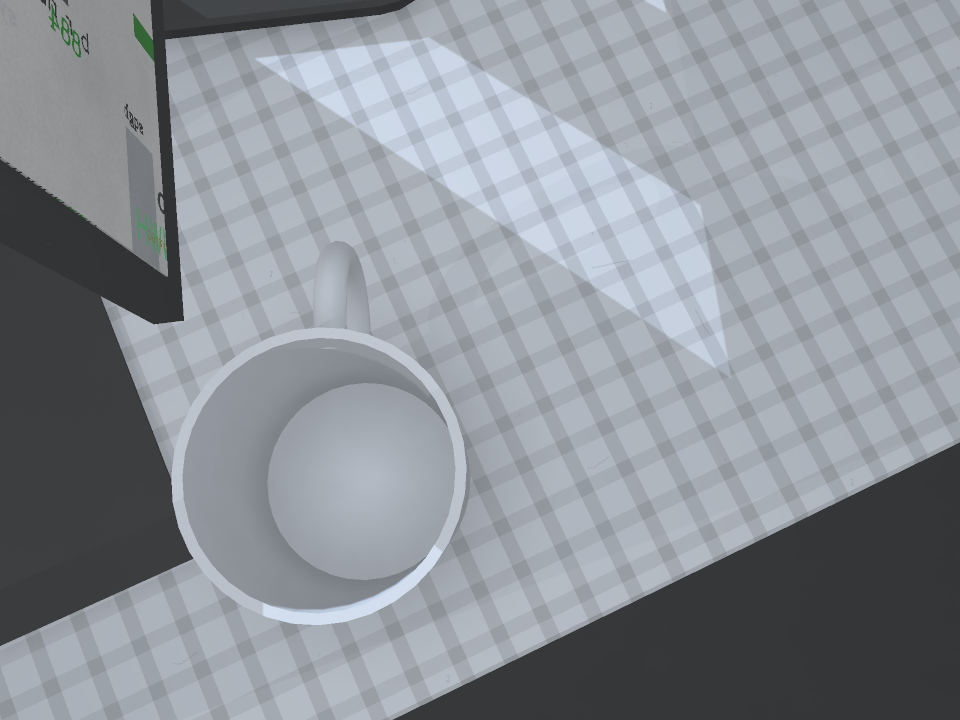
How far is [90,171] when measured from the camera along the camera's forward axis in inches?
6.66

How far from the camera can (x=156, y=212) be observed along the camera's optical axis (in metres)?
0.205

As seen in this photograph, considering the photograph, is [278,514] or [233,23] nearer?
[278,514]

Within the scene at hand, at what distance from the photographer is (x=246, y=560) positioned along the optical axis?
24.8 cm

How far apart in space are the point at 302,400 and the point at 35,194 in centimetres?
16.8

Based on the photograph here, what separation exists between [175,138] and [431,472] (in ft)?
0.569

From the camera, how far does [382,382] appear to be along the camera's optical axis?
12.28 inches

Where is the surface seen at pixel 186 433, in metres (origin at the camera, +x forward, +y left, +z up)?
(0.225, 0.080, -0.020)

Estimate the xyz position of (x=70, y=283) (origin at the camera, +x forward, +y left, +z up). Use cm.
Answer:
(32.7, 16.3, 3.0)

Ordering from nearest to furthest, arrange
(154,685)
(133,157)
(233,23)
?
(133,157) < (154,685) < (233,23)

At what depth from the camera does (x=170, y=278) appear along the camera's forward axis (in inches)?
8.29

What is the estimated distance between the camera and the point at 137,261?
7.48 inches

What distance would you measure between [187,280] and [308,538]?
0.373 ft

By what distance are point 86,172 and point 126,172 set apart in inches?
0.86

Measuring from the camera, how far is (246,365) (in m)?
0.231

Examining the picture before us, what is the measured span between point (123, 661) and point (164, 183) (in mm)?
188

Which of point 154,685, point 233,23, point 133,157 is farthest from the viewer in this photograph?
point 233,23

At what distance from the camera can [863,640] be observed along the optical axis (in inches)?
40.10

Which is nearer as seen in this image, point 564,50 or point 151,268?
point 151,268

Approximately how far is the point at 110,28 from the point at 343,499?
180 millimetres

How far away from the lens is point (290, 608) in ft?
0.723

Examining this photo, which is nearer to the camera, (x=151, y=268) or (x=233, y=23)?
(x=151, y=268)

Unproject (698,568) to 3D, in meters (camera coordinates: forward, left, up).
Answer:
(0.312, -0.083, -0.079)
